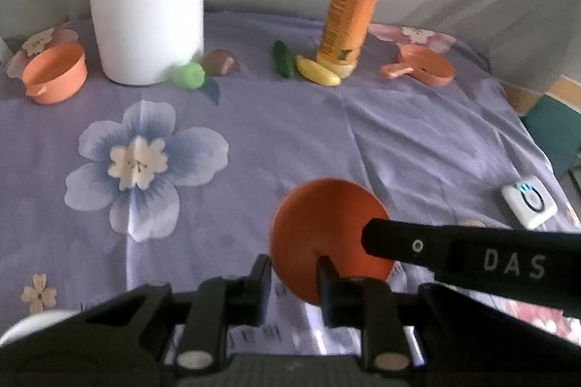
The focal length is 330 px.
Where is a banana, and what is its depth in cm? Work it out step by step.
Location: (316, 71)
Edges: (295, 61), (337, 85)
Size in pixels = sqrt((337 - 295)^2 + (85 - 61)^2) = 48 px
Real size: about 6.4 cm
Distance = focal length * real size / size in pixels = 330 * 6.4 / 48 = 44.0 cm
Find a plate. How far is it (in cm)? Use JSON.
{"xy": [326, 231], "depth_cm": 15.6}
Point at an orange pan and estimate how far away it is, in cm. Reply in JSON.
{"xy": [424, 64], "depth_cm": 48.8}
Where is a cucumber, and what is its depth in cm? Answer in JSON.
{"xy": [283, 57], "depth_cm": 42.6}
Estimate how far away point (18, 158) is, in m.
0.285
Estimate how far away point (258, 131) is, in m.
0.354
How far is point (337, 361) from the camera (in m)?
0.061
